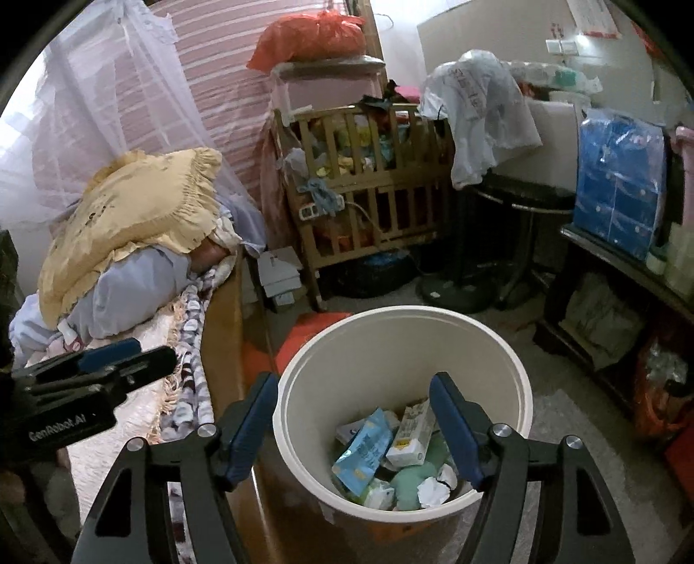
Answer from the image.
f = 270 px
Input: What depth does the camera see the spot at (x=168, y=129) at?
Output: Around 54.9cm.
Input: What depth does the camera see the spot at (x=502, y=468) at?
Output: Around 5.8cm.
Input: What depth does the camera see the spot at (x=384, y=503) at?
Output: Around 29.6cm.
